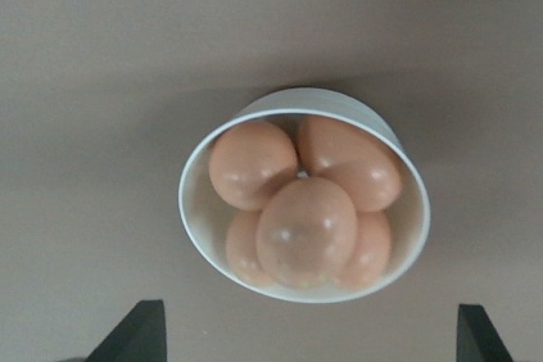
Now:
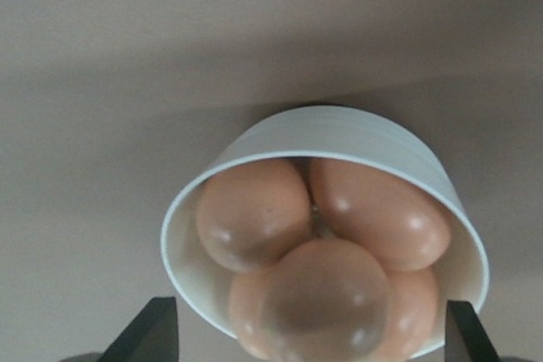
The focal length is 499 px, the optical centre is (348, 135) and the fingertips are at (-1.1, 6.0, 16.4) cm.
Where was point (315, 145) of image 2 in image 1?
[305, 107]
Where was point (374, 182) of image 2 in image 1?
[348, 139]
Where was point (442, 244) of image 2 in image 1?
[395, 191]
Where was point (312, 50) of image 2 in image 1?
[302, 45]
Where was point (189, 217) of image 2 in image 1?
[199, 172]
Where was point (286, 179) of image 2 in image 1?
[280, 136]
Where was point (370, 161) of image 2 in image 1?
[347, 118]
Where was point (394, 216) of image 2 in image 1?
[361, 165]
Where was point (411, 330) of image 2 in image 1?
[369, 265]
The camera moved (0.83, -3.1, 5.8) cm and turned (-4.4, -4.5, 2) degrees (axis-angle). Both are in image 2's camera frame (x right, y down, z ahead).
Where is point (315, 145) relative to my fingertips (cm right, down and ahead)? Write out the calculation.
Match in image 1: (305, 107)
Lens distortion: small
Without the rotation = (305, 107) rotated by (4.4, 4.5, -2) degrees = (343, 69)
Shift in y = 69 − 145 = -76 px
Pixels from centre = 69 − 135 = -66 px
Depth = (focal length × move down − pixels from centre × move ahead) / shift = (499 × (-3.1) − (-66) × 5.8) / (-76) = (-1546.9 − (-382.8)) / (-76) = -1164.1 / (-76) = 15.3 cm
Right of the camera = (x − centre x) × depth / focal length = (315 − 348) × 15.3 / 499 = -1.0 cm
Down from the camera = (y − centre y) × depth / focal length = (145 − 135) × 15.3 / 499 = 0.3 cm
From the fingertips = (right, down, depth) − fingertips = (-1.0, 0.3, 15.3) − (-1.1, 6.0, 16.4) = (0.1, -5.7, -1.1) cm
Between the fingers? no
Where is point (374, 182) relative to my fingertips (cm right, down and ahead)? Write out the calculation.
Match in image 1: (348, 139)
Lens distortion: small
Without the rotation = (348, 139) rotated by (4.4, 4.5, -2) degrees = (387, 100)
Shift in y = 100 − 182 = -82 px
Pixels from centre = 100 − 135 = -35 px
Depth = (focal length × move down − pixels from centre × move ahead) / shift = (499 × (-3.1) − (-35) × 5.8) / (-82) = (-1546.9 − (-203)) / (-82) = -1343.9 / (-82) = 16.4 cm
Right of the camera = (x − centre x) × depth / focal length = (374 − 348) × 16.4 / 499 = 0.9 cm
Down from the camera = (y − centre y) × depth / focal length = (182 − 135) × 16.4 / 499 = 1.5 cm
From the fingertips = (right, down, depth) − fingertips = (0.9, 1.5, 16.4) − (-1.1, 6.0, 16.4) = (2.0, -4.5, 0.0) cm
Between the fingers? no
